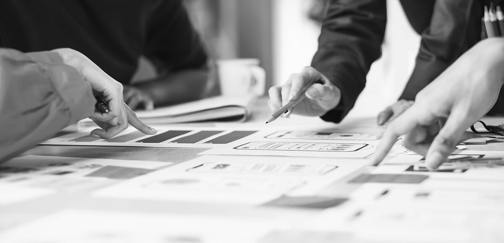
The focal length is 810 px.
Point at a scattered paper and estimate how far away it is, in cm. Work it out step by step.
Pixel: (234, 180)
Endpoints: (93, 194), (363, 164)
Span in pixels = sqrt((363 - 93)**2 + (194 - 164)**2) = 272 px
Real span ~ 28.0 cm
Distance from the camera = focal length * real span / span in pixels = 810 * 28.0 / 272 = 83.4 cm
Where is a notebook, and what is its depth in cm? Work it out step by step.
Pixel: (199, 110)
Endpoints: (82, 121), (249, 107)
Span in pixels = sqrt((249 - 82)**2 + (121 - 107)**2) = 168 px
Real span ~ 26.9 cm
Distance from the camera = focal length * real span / span in pixels = 810 * 26.9 / 168 = 129.7 cm
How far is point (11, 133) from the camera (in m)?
0.874
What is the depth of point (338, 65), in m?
1.269
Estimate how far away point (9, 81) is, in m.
0.866
